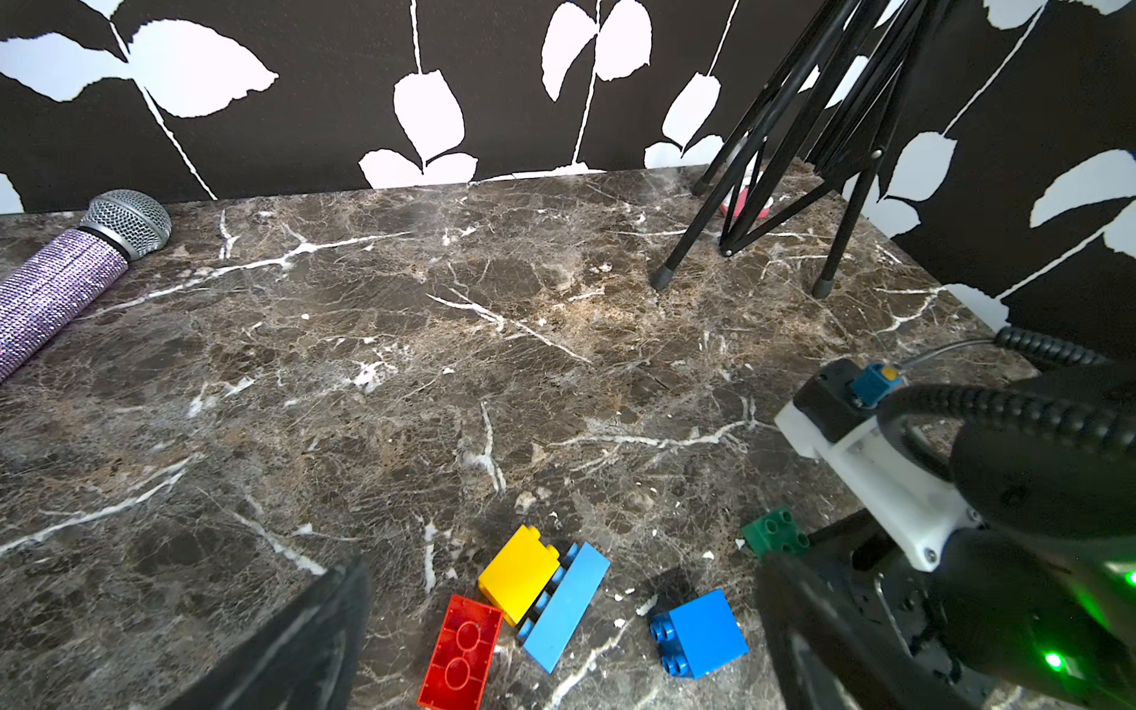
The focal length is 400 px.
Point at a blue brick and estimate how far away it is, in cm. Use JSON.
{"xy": [696, 632], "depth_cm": 23.1}
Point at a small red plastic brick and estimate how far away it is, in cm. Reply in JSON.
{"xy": [471, 627], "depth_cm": 22.8}
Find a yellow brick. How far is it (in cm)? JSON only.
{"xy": [522, 568], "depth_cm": 23.7}
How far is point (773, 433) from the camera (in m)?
0.357
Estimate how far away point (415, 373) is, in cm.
33.6
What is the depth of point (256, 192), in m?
0.456
